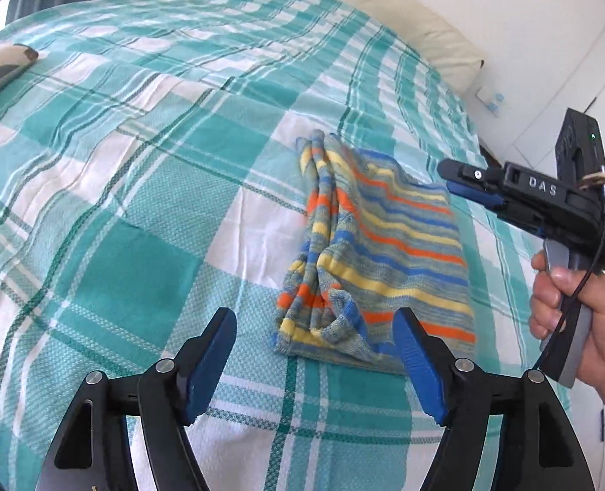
line length the spot at (504, 228) to the spot at (103, 115) (meters)	0.701
depth to the spot at (255, 314) (meters)	0.168
the spot at (534, 240) range from camera (meters)	0.554
the spot at (340, 214) depth value (meters)	0.219
